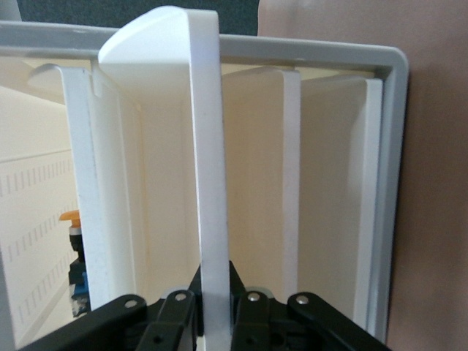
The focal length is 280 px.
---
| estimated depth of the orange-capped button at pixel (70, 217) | 20.6 centimetres |
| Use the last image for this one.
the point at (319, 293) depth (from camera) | 29.9 centimetres |
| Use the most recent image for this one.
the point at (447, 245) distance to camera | 18.2 centimetres |
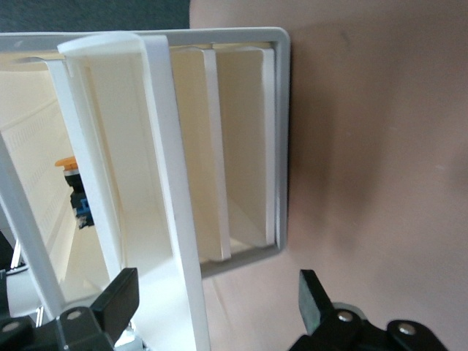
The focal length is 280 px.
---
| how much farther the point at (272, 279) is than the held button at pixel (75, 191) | 15.7 centimetres |
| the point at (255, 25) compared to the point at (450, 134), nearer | the point at (450, 134) |
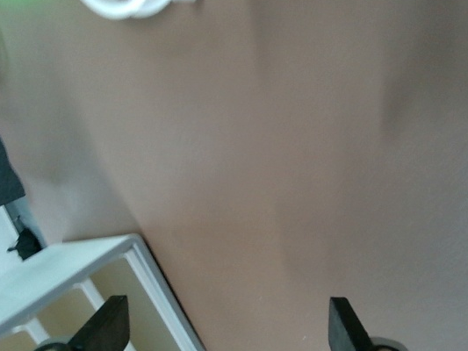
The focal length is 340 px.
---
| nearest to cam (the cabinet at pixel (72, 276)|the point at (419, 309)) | the point at (419, 309) |
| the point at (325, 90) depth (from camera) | 21.8 centimetres |
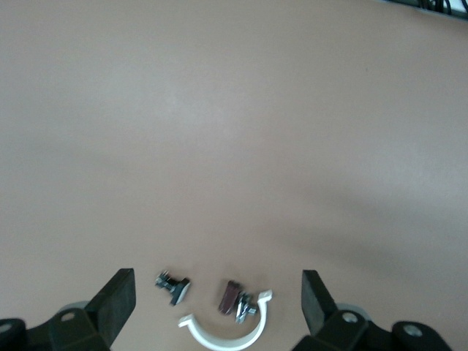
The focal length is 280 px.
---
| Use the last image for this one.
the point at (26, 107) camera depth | 57.4 centimetres |
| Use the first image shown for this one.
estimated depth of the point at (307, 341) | 10.4 centimetres |
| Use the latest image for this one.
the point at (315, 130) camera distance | 52.6 centimetres |
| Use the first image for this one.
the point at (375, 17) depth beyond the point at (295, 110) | 4.6 centimetres |
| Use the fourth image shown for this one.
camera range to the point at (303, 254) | 55.6 centimetres |
